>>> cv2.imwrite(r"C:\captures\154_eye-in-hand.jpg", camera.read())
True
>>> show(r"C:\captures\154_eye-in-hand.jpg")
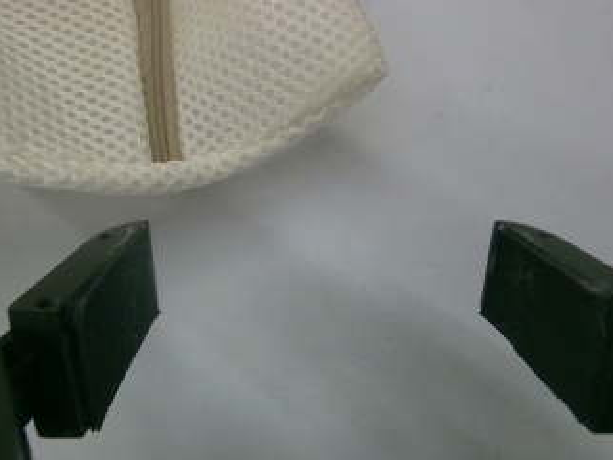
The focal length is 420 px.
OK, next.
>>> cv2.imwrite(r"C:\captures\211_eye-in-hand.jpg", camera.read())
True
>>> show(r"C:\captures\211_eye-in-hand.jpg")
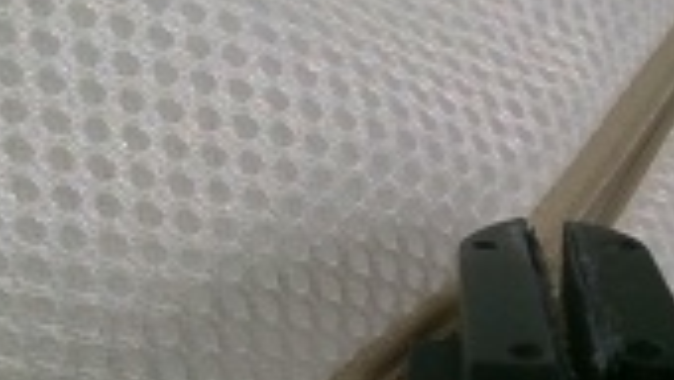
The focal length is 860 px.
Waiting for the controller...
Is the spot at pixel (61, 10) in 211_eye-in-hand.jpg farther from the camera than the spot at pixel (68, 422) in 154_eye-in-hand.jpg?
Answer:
Yes.
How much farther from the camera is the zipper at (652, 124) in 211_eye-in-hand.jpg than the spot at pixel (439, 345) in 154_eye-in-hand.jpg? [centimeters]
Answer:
5
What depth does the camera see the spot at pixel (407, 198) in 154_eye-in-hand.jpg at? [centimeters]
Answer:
15
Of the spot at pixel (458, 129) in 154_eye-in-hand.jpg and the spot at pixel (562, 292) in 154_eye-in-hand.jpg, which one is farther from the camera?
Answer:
spot at pixel (458, 129) in 154_eye-in-hand.jpg
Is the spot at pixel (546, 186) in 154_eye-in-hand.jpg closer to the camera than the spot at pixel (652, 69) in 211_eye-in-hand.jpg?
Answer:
Yes.
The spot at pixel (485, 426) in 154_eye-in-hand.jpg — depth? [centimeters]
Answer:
11
